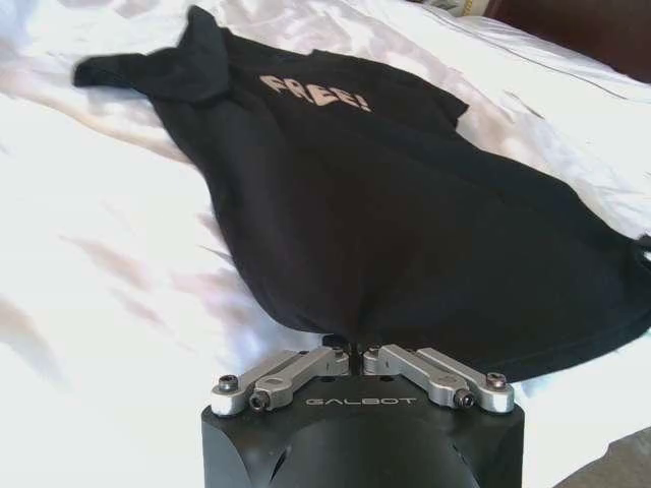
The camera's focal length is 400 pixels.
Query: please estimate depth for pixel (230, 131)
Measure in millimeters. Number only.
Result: 399
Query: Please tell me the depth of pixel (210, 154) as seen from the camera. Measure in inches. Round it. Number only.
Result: 14
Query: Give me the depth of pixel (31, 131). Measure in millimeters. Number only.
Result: 328
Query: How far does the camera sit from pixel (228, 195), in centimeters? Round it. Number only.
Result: 33
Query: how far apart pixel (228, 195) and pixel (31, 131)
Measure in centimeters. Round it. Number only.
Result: 17
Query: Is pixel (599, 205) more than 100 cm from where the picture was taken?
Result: nope
